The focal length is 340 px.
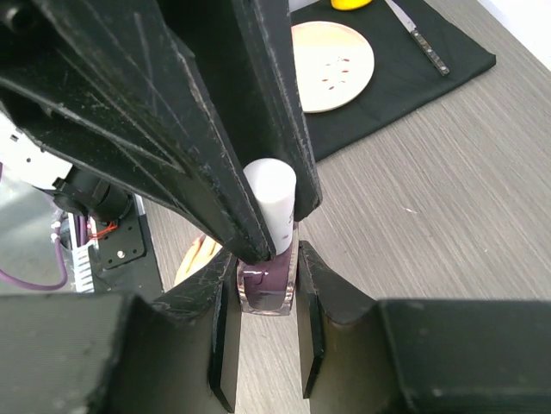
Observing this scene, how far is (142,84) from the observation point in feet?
0.201

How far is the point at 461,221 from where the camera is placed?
46.9cm

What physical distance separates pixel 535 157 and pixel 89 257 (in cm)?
69.3

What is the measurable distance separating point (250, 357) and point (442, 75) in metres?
0.531

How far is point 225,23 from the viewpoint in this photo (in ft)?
0.261

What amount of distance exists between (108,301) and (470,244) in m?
0.508

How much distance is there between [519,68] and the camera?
1.824 ft

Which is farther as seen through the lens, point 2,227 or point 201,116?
point 2,227

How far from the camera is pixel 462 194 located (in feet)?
1.589

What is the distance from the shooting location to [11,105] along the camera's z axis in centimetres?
8.6

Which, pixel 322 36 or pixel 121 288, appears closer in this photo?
pixel 121 288

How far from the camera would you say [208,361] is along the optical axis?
0.214ft

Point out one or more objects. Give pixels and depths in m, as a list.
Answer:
- white cap (273,194): 0.093 m
- dark bottle (265,292): 0.116 m

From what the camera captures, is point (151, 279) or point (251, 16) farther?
point (151, 279)

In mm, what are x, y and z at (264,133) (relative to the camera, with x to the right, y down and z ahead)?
(-4, -21, 99)

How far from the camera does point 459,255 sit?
452 millimetres

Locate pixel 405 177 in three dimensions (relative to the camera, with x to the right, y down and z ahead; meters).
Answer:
(0.193, -0.044, 0.507)
